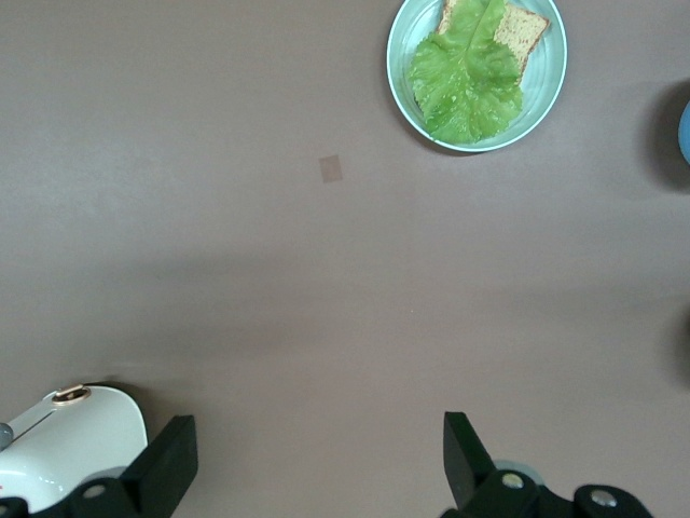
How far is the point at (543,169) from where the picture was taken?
About 49.6 centimetres from the camera.

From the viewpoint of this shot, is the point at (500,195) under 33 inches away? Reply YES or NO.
YES

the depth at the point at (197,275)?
Estimated at 51.6 centimetres.

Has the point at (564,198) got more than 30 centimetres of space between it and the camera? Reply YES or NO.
YES

